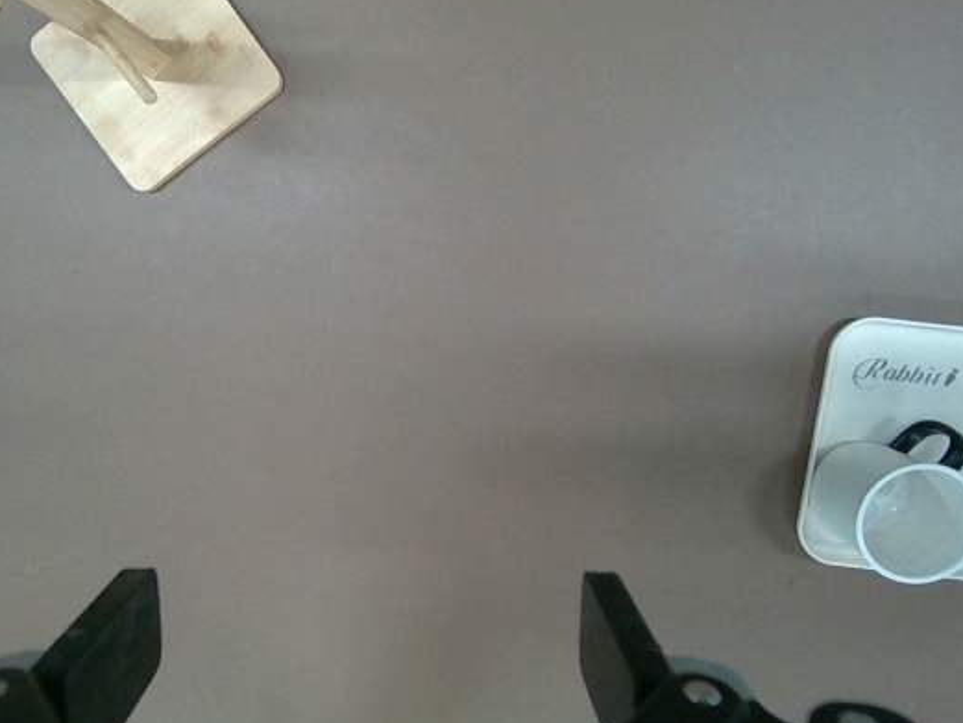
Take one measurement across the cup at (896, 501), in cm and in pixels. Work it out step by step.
True size ≈ 10.9 cm
Edges: (880, 444), (919, 582)
Size in the image = √((919 - 880)² + (582 - 444)²) = 143 px
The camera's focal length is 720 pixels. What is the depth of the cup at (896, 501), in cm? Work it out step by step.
Depth = focal length · true size / size in the image = 720 · 10.9 / 143 = 54.9 cm
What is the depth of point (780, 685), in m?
0.65
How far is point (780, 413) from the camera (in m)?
0.62
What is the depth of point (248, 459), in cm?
65.2
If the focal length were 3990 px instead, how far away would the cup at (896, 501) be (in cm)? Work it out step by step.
Depth = focal length · true size / size in the image = 3990 · 10.9 / 143 = 304.1 cm
